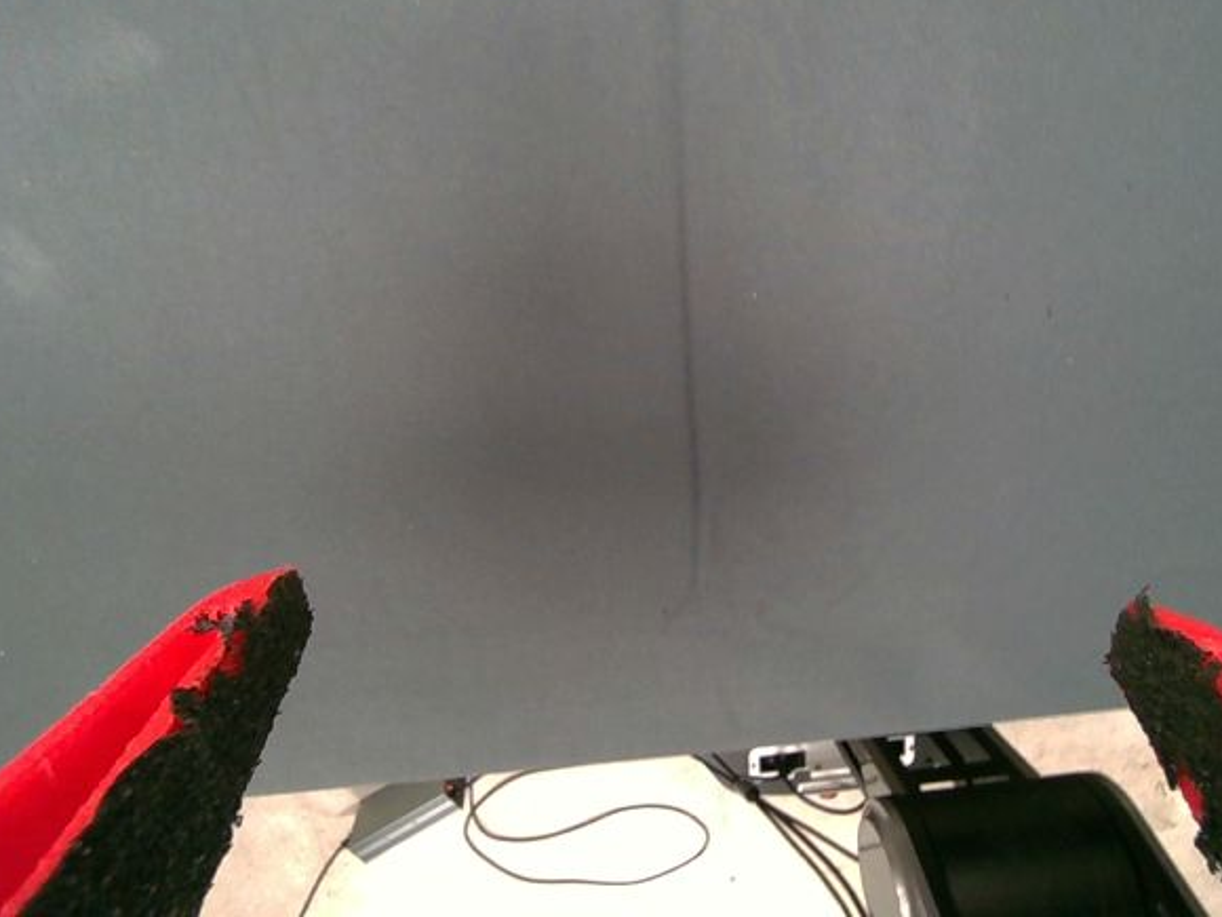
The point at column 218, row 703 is 15.9 cm above the table.
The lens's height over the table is 22.3 cm.
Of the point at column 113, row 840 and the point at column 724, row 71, the point at column 724, row 71 is lower.
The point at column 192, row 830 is 16.7 cm above the table.
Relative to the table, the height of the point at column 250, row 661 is 15.2 cm.
